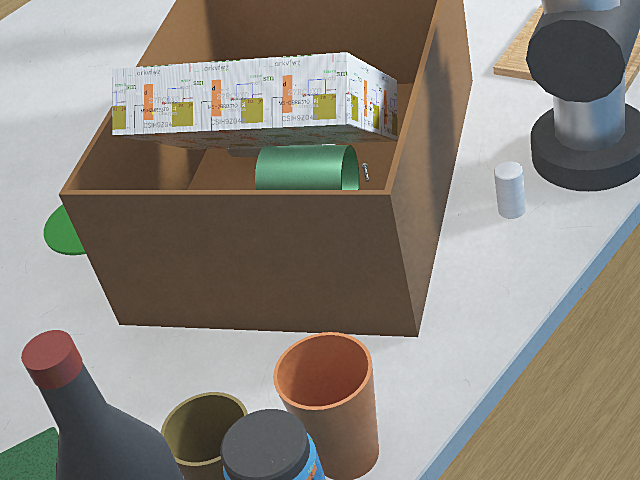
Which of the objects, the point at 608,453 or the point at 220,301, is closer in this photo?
the point at 220,301

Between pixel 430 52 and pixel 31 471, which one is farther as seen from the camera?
pixel 430 52

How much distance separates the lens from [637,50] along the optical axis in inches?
47.67

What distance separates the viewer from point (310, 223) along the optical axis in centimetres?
88.8

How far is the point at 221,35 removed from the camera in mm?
1264

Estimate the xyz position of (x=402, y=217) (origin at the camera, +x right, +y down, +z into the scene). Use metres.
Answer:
(0.069, -0.019, 0.889)

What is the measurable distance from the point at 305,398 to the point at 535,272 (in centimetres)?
26.8

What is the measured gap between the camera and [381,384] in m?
0.92

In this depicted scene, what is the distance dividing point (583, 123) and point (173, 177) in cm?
43.3

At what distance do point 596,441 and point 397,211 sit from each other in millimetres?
832

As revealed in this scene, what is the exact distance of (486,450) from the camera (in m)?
1.58

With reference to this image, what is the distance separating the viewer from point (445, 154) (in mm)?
1074

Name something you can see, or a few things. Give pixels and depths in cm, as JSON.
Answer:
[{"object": "box", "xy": [256, 102], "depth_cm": 90.0}, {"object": "cup", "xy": [328, 382], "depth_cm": 86.2}]

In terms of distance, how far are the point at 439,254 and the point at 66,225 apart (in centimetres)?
42.4

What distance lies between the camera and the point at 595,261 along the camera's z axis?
3.255 ft

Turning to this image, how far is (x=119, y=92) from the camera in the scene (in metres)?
0.94

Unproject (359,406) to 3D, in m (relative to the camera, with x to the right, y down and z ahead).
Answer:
(0.030, 0.125, 0.794)
